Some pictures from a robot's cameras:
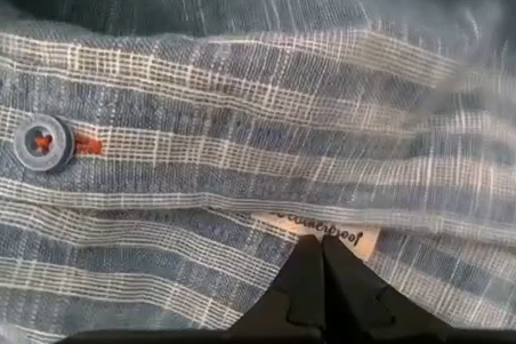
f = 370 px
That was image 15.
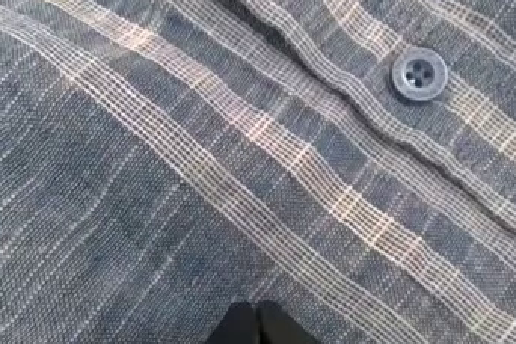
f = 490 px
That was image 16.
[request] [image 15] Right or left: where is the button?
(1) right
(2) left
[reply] 2
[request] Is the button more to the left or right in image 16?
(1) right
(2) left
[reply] 1
